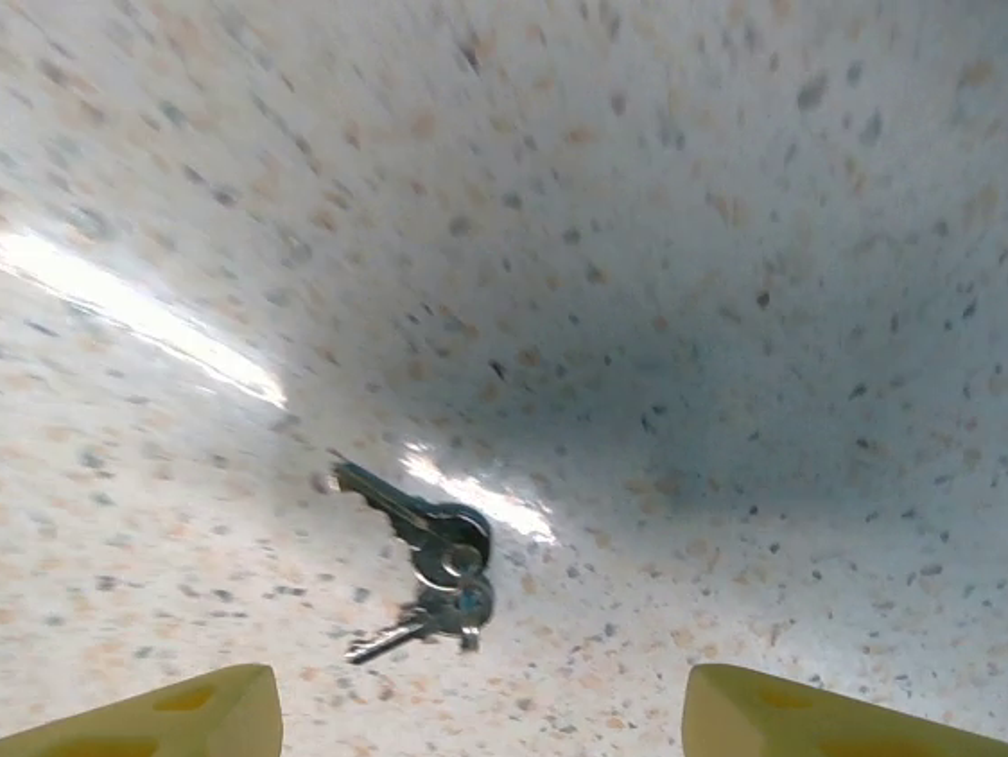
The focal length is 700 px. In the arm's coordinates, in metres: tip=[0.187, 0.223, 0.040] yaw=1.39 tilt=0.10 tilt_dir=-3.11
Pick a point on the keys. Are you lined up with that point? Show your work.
Keys: pixel (424, 565)
Where the gripper would land: (483, 569)
Error right in the picture: about -0.010 m
Error up in the picture: about 0.000 m
Picture right, in the arm's axes = (cos(yaw), sin(yaw)) = (cos(1.39), sin(1.39)) = (0.180, 0.984)
Picture up, in the arm's axes = (-sin(yaw), cos(yaw)) = (-0.984, 0.180)
Move = error right * picture right + error up * picture up = -0.010 * (0.180, 0.984) + 0.000 * (-0.984, 0.180) = (-0.002, -0.010) m
Target = tip + move = (0.187, 0.223) + (-0.002, -0.010) = (0.185, 0.213) m
Length of the move = sqrt((-0.002)^2 + (-0.010)^2) = 0.010 m
Lined up (within 0.02 m)? 0.010 < 0.02, so yes
